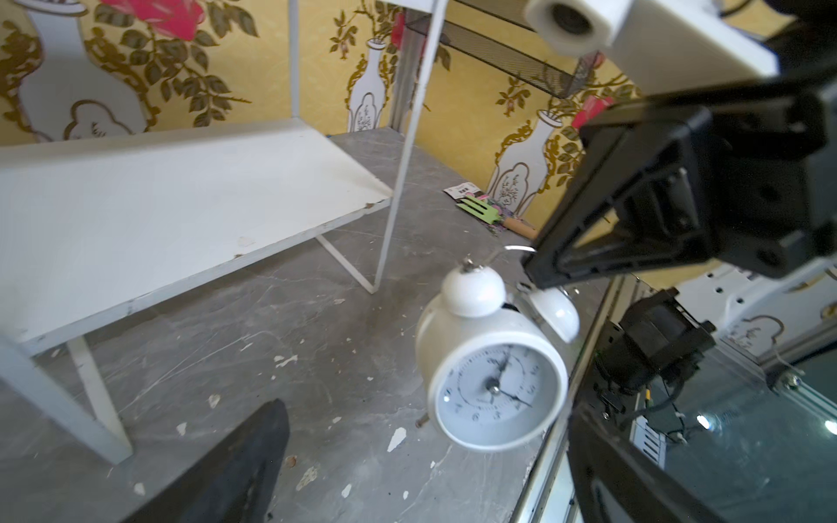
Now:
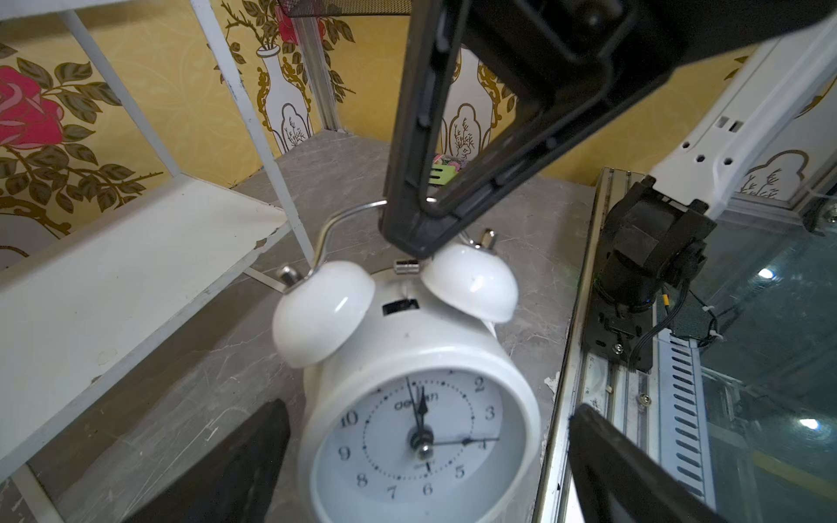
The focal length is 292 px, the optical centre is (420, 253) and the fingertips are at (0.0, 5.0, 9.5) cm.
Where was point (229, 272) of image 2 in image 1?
[343, 218]
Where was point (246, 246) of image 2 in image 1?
[357, 203]
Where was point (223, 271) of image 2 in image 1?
[338, 215]
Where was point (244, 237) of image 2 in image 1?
[355, 195]
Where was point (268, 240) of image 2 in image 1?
[374, 206]
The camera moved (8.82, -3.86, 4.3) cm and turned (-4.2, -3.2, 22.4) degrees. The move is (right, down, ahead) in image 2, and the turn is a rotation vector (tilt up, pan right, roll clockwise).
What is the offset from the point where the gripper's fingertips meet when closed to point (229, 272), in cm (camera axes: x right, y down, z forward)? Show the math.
In image 1: (343, 218)
Lens distortion: small
Without the rotation = (343, 218) rotated by (4.2, 3.2, -22.4) degrees = (348, 226)
Disparity in x = 348 - 229 = 119 px
Pixels from centre = 348 - 420 = -72 px
Depth = (focal length * move right - pixels from centre * move ahead) / disparity = (292 * 8.82 - (-72) * 4.3) / 119 = (2575.44 - (-309.6)) / 119 = 2885.04 / 119 = 24.2 cm
Right of the camera = (x - centre x) * depth / focal length = (229 - 420) * 24.2 / 292 = -15.8 cm
Down from the camera = (y - centre y) * depth / focal length = (272 - 253) * 24.2 / 292 = 1.6 cm
Offset = (right, down, depth) - fingertips = (-15.8, 1.6, 24.2) - (0.0, 5.0, 9.5) = (-15.8, -3.4, 14.7) cm
If I closed now, would that point be between the fingertips? no
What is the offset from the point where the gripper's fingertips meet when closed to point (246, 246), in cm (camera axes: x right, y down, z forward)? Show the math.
In image 1: (357, 203)
Lens distortion: small
Without the rotation = (357, 203) rotated by (4.2, 3.2, -22.4) degrees = (354, 207)
Disparity in x = 354 - 246 = 108 px
Pixels from centre = 354 - 420 = -66 px
Depth = (focal length * move right - pixels from centre * move ahead) / disparity = (292 * 8.82 - (-66) * 4.3) / 108 = (2575.44 - (-283.8)) / 108 = 2859.24 / 108 = 26.5 cm
Right of the camera = (x - centre x) * depth / focal length = (246 - 420) * 26.5 / 292 = -15.8 cm
Down from the camera = (y - centre y) * depth / focal length = (246 - 253) * 26.5 / 292 = -0.6 cm
Offset = (right, down, depth) - fingertips = (-15.8, -0.6, 26.5) - (0.0, 5.0, 9.5) = (-15.8, -5.6, 17.0) cm
If I closed now, would that point be between the fingertips? no
